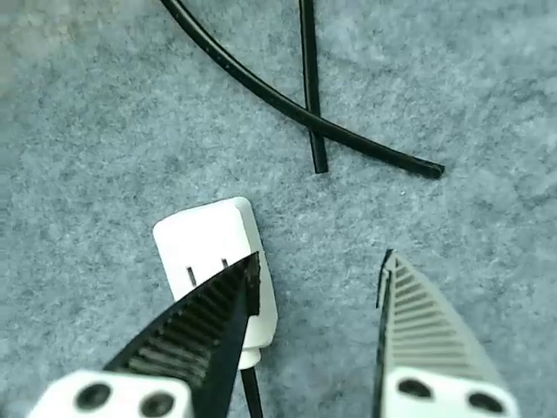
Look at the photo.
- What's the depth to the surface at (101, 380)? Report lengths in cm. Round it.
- 8 cm
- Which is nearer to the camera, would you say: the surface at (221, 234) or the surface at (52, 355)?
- The surface at (221, 234)
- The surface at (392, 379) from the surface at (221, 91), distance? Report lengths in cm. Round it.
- 10 cm
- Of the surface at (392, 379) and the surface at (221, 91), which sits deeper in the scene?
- The surface at (221, 91)
